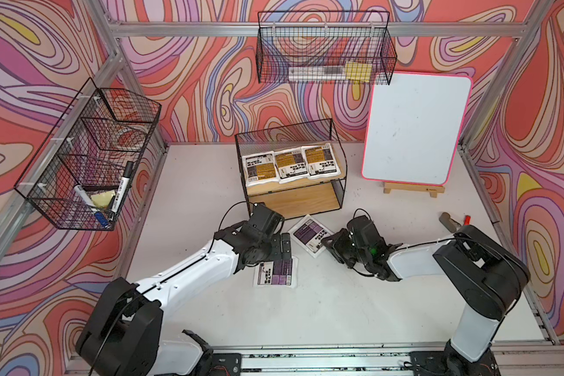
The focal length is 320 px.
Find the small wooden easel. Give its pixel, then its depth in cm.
(433, 190), 103.0 cm
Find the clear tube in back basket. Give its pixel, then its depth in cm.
(301, 73), 83.1 cm
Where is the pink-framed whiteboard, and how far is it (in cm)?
(413, 134), 96.9 cm
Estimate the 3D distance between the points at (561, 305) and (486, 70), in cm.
71.3
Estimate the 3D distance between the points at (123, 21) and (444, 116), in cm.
97.0
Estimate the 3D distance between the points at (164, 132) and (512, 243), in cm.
126.7
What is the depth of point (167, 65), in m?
1.01
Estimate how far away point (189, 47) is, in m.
0.97
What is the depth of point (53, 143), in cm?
70.5
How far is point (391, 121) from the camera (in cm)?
97.2
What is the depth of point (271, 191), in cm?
89.0
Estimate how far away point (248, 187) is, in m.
0.89
